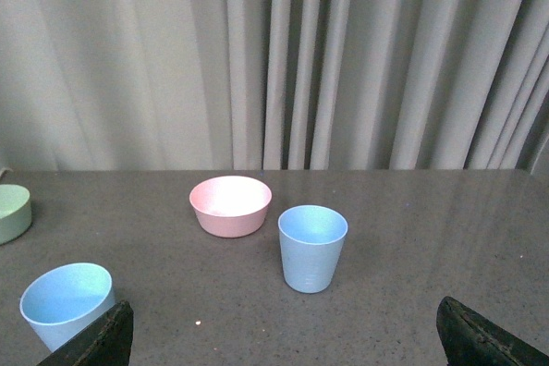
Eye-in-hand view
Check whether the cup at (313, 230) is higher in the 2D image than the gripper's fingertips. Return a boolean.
true
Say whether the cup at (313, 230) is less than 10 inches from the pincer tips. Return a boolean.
false
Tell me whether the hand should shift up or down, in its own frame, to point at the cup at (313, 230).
down
